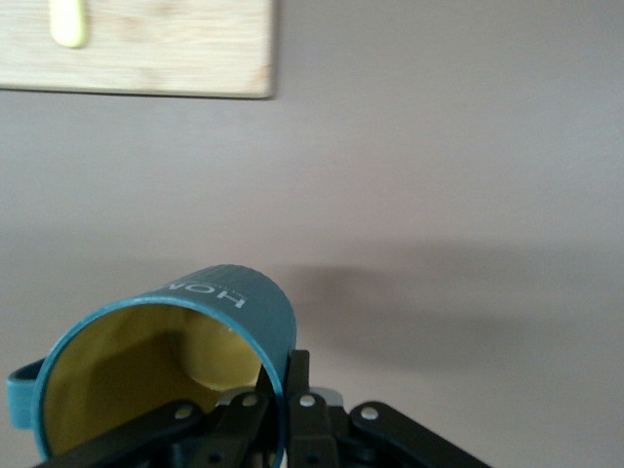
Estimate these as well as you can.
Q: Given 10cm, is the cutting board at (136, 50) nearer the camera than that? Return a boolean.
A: false
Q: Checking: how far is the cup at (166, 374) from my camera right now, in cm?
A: 19.8cm
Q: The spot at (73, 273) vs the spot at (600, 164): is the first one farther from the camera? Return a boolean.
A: true
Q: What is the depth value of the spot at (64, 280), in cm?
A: 35.8cm
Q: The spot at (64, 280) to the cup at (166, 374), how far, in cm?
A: 22.8cm
